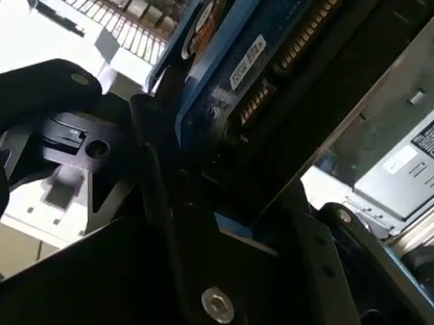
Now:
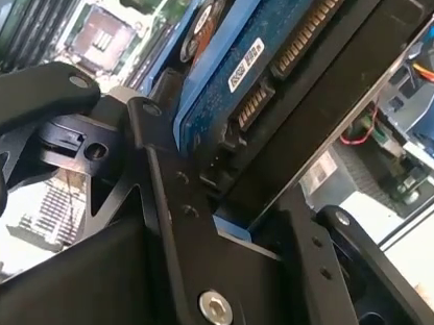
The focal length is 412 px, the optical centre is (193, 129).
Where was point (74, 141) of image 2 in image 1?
moved
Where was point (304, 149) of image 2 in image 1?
on the gripper
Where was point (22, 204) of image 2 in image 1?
hidden
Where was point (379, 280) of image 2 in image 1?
on the gripper
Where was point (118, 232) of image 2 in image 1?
on the gripper
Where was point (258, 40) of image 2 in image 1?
moved
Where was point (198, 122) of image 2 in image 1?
moved
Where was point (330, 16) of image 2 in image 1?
moved
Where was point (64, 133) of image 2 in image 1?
moved
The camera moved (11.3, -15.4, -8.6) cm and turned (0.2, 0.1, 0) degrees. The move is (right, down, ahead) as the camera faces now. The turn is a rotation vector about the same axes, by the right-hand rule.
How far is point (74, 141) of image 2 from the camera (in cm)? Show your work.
Same point in image 1: it moved, so can't triangulate
Depth by eye ≈ 10.0 cm
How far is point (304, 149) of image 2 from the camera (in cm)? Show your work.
Same point in image 1: it moves with the camera, so can't triangulate
Depth by eye ≈ 9.6 cm
